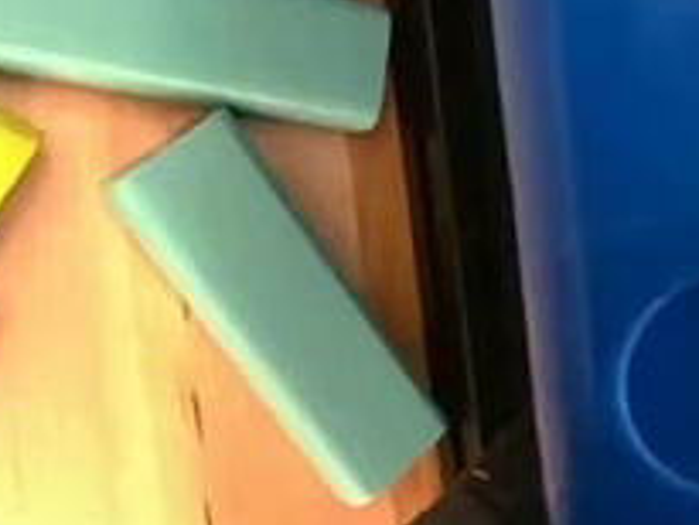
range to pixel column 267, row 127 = 21.1 centimeters
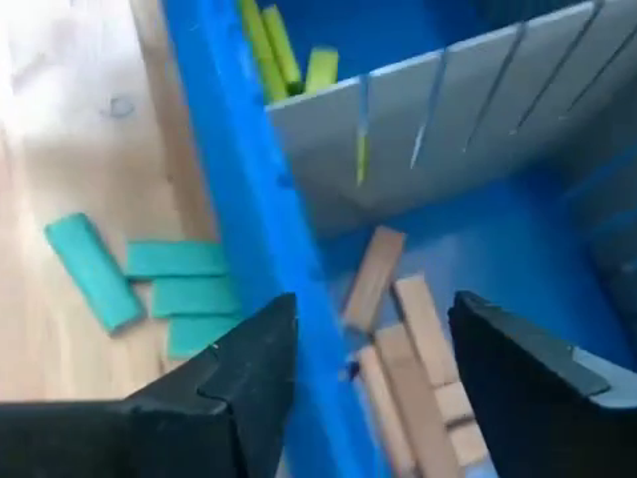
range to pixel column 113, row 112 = 28.8 centimeters
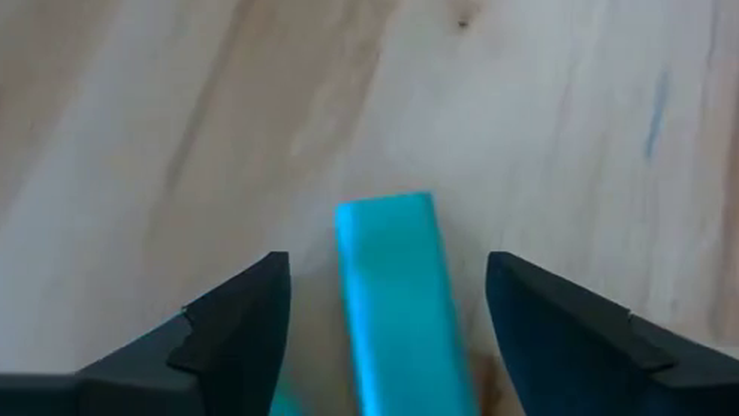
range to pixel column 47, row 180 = 12.8 centimeters
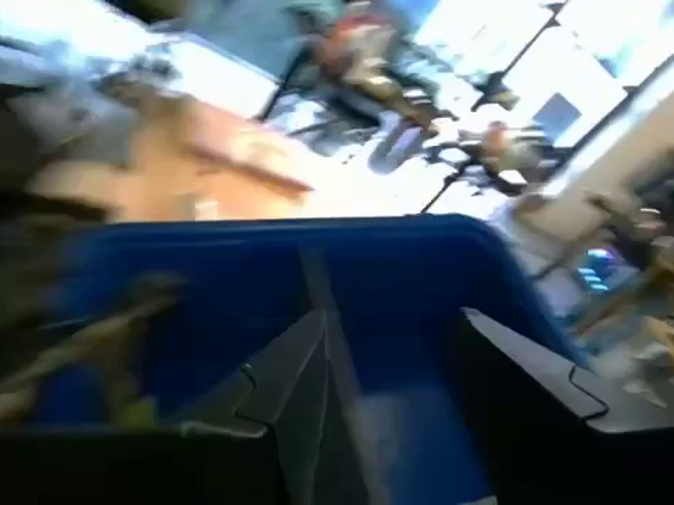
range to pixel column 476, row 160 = 322.3 centimeters
